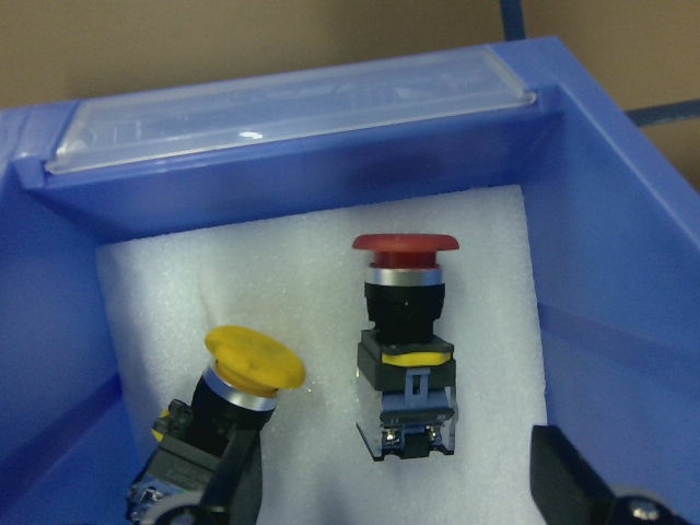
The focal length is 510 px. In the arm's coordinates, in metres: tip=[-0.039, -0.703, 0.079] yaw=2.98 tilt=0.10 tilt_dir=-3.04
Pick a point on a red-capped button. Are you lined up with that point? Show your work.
Red-capped button: at (397, 251)
Where the gripper would land: (386, 431)
Gap right in the picture ≈ 0.005 m
Gap up in the picture ≈ 0.062 m
Picture right, in the arm's axes = (cos(yaw), sin(yaw)) = (cos(2.98), sin(2.98)) = (-0.987, 0.161)
Picture up, in the arm's axes = (-sin(yaw), cos(yaw)) = (-0.161, -0.987)
Move = gap right × picture right + gap up × picture up = 0.005 × (-0.987, 0.161) + 0.062 × (-0.161, -0.987) = (-0.015, -0.060) m
Goal = tip + move = (-0.039, -0.703) + (-0.015, -0.060) = (-0.054, -0.763) m
Length of the move = √((-0.015)² + (-0.060)²) = 0.062 m
Lined up (within 0.02 m)? 0.062 ≥ 0.02, so no
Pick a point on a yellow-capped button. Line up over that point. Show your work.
Yellow-capped button: at (254, 361)
Where the gripper would land: (386, 431)
Gap right in the picture ≈ -0.044 m
Gap up in the picture ≈ 0.024 m
Picture right, in the arm's axes = (cos(yaw), sin(yaw)) = (cos(2.98), sin(2.98)) = (-0.987, 0.161)
Picture up, in the arm's axes = (-sin(yaw), cos(yaw)) = (-0.161, -0.987)
Move = gap right × picture right + gap up × picture up = -0.044 × (-0.987, 0.161) + 0.024 × (-0.161, -0.987) = (0.040, -0.031) m
Goal = tip + move = (-0.039, -0.703) + (0.040, -0.031) = (0.001, -0.734) m
Length of the move = √(0.040² + (-0.031)²) = 0.051 m
Lined up before the move (within 0.02 m)? 0.051 ≥ 0.02, so no
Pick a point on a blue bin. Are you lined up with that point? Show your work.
Blue bin: at (501, 114)
Where the gripper would land: (386, 431)
Gap right in the picture ≈ 0.039 m
Gap up in the picture ≈ 0.107 m
Picture right, in the arm's axes = (cos(yaw), sin(yaw)) = (cos(2.98), sin(2.98)) = (-0.987, 0.161)
Picture up, in the arm's axes = (-sin(yaw), cos(yaw)) = (-0.161, -0.987)
Move = gap right × picture right + gap up × picture up = 0.039 × (-0.987, 0.161) + 0.107 × (-0.161, -0.987) = (-0.056, -0.099) m
Goal = tip + move = (-0.039, -0.703) + (-0.056, -0.099) = (-0.095, -0.802) m
Length of the move = √((-0.056)² + (-0.099)²) = 0.114 m
Lined up (within 0.02 m)? 0.114 ≥ 0.02, so no
